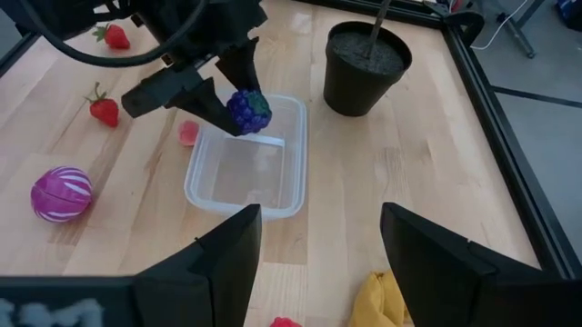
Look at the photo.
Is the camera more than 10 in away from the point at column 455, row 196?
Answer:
Yep
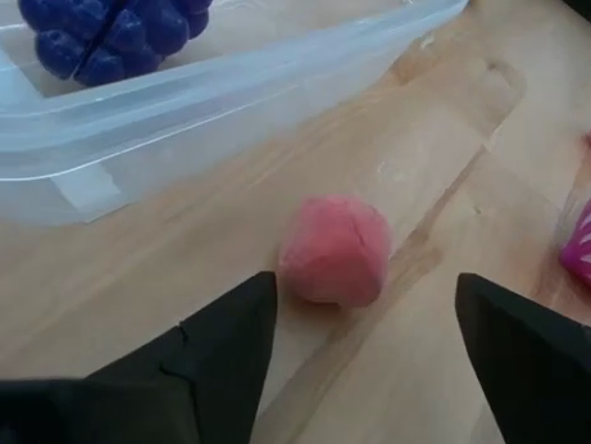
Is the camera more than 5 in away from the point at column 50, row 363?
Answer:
Nope
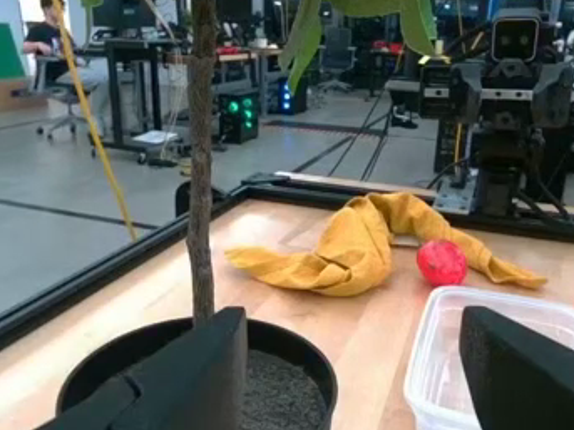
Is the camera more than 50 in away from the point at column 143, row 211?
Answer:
Yep
